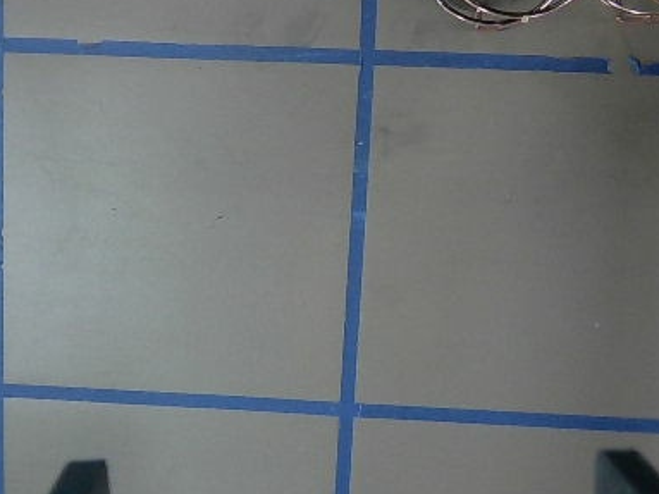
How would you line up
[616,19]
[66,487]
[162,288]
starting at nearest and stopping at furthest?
[66,487]
[616,19]
[162,288]

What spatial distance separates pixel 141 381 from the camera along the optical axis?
1.829ft

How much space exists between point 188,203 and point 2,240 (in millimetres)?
131

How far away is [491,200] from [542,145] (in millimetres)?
49

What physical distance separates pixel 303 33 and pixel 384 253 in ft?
0.51

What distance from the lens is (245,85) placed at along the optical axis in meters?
0.51

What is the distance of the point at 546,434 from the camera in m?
0.56

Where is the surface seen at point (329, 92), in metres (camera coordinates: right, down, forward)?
(0.000, -0.101, 0.513)

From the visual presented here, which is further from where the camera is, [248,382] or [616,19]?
[248,382]

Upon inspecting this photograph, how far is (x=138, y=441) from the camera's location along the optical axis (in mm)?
567

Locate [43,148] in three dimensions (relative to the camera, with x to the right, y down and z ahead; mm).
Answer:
(-191, -65, 522)

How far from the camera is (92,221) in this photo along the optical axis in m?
0.53

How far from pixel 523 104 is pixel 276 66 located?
162mm

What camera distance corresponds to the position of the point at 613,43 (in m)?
0.51

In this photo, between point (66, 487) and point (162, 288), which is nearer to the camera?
point (66, 487)

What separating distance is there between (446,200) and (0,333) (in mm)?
319

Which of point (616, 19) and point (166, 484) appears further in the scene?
point (166, 484)

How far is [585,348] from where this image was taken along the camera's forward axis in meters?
0.55

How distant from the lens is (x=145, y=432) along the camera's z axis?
0.56 m

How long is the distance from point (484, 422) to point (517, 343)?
60mm

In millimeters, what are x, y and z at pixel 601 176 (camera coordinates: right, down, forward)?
(177, -46, 525)

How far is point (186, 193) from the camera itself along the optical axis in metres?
0.53

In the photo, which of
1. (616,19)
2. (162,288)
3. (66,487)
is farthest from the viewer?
(162,288)
